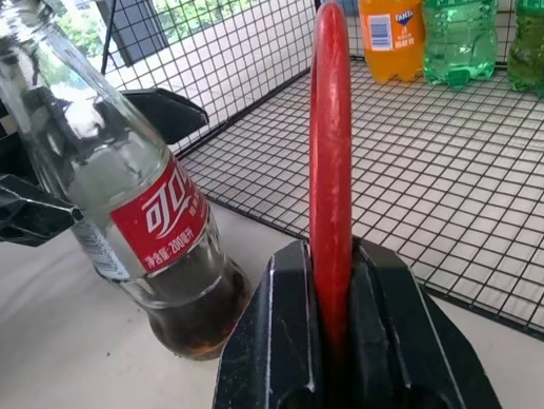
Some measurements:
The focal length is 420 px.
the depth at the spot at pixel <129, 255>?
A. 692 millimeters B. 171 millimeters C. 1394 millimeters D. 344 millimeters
B

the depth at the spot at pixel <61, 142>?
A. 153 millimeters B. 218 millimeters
A

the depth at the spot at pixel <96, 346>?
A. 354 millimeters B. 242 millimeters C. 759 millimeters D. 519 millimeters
B

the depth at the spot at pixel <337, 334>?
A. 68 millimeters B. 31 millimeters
A

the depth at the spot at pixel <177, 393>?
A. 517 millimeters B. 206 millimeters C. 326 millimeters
B

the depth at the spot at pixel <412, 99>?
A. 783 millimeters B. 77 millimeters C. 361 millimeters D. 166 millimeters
C

